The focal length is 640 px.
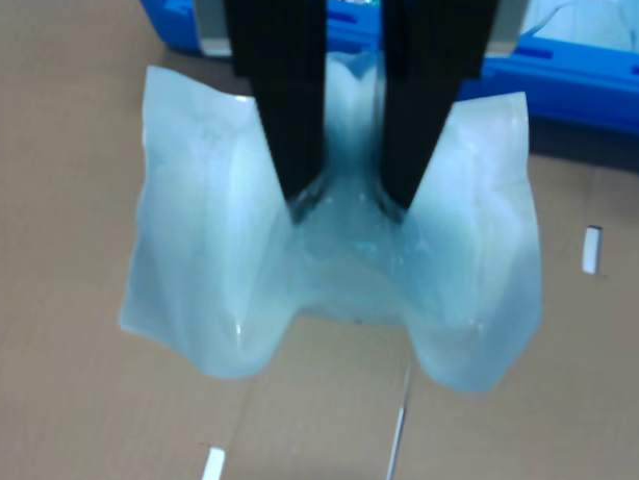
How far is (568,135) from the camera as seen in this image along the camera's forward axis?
1.218 ft

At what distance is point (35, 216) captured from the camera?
34.8 centimetres

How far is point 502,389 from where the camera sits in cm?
31.7

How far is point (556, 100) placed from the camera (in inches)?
13.33

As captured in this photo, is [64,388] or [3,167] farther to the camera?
[3,167]

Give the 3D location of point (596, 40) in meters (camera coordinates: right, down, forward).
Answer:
(0.150, -0.109, 0.351)

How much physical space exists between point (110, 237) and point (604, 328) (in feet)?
0.854

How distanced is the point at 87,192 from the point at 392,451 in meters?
0.210

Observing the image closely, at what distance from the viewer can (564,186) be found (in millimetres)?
359

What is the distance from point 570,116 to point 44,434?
31.4 centimetres

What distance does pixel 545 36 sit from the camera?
13.84 inches

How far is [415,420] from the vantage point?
31.1 cm

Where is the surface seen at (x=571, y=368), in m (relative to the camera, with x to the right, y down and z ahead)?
(0.125, 0.064, 0.321)

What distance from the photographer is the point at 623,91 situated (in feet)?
1.041

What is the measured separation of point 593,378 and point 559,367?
0.67 inches

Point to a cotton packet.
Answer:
[331,294]

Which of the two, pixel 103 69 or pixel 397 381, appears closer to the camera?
pixel 397 381
